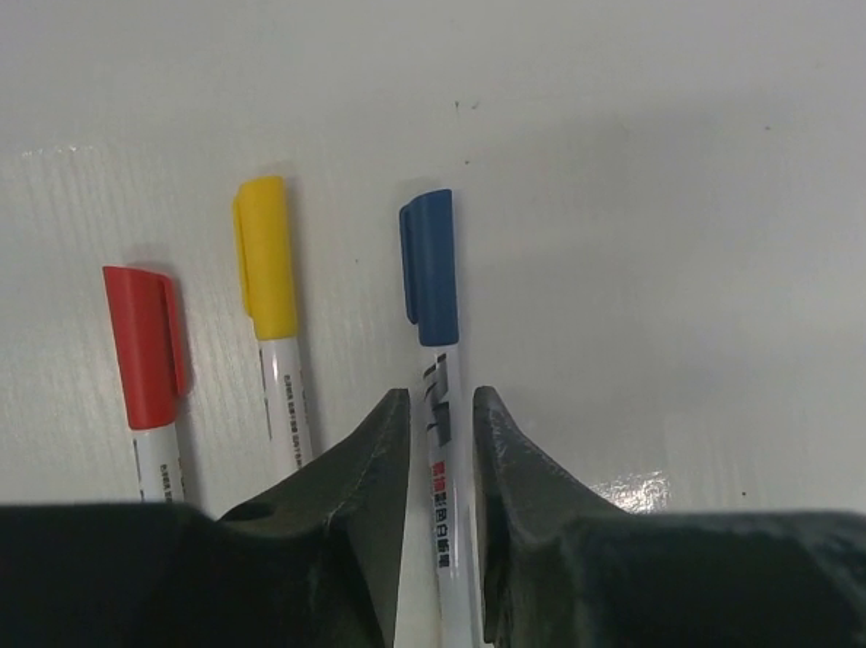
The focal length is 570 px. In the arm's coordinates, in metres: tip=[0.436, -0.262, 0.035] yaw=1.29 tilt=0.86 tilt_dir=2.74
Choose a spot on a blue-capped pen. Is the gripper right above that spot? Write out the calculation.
Blue-capped pen: at (445, 495)
Where the gripper would land: (439, 394)
Gap right in the image ~ 0.001 m
Gap up in the image ~ -0.029 m
Image right, in the arm's axes = (cos(yaw), sin(yaw)) = (cos(1.29), sin(1.29)) = (0.277, 0.961)
Image up, in the arm's axes = (-sin(yaw), cos(yaw)) = (-0.961, 0.277)
Move = gap right * image right + gap up * image up = 0.001 * (0.277, 0.961) + (-0.029) * (-0.961, 0.277) = (0.028, -0.007) m
Goal = tip + move = (0.436, -0.262) + (0.028, -0.007) = (0.464, -0.269) m
Distance to move = sqrt(0.028**2 + (-0.007)**2) = 0.029 m
Lined up (within 0.02 m)? 0.029 >= 0.02, so no
